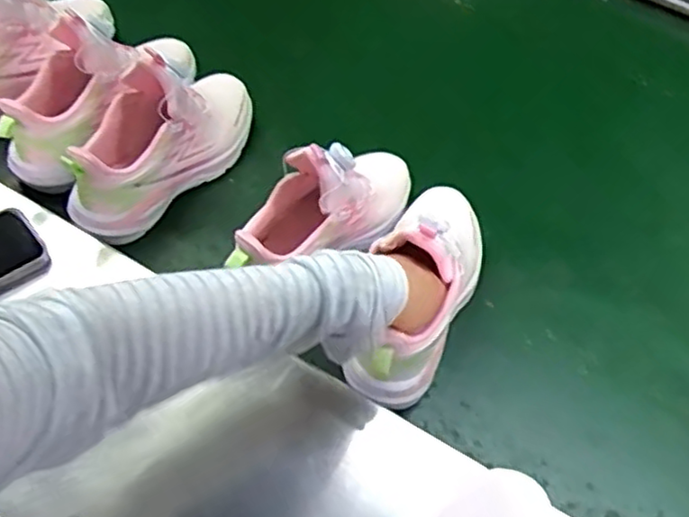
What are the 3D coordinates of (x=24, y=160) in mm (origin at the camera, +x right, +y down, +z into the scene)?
(-326, -100, 689)

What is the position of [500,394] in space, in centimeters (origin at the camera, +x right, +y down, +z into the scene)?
(14.8, 12.8, 65.1)

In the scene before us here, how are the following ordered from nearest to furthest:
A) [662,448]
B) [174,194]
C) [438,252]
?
[438,252] → [662,448] → [174,194]

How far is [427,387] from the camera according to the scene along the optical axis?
620 millimetres

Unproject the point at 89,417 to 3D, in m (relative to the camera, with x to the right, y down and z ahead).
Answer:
(-0.150, 0.093, 0.402)

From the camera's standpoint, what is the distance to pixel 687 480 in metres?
0.62

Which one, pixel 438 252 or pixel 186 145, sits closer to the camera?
pixel 438 252

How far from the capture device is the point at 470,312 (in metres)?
0.69

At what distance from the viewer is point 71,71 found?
0.68 meters

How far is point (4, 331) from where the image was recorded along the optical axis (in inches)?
14.14

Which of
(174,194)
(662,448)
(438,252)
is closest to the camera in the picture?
(438,252)

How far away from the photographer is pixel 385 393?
594mm

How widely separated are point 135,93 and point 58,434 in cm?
39.6

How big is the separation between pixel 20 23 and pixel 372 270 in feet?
1.64

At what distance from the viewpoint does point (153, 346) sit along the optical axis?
1.383 feet

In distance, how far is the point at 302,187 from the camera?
658mm

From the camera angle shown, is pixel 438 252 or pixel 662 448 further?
pixel 662 448

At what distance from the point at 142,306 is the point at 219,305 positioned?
5.0 cm

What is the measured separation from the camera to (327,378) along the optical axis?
605 millimetres

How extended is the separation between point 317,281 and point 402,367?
144mm

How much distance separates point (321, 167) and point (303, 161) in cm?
5.0

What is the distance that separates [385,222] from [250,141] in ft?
0.60

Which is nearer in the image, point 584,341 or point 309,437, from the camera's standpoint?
point 309,437
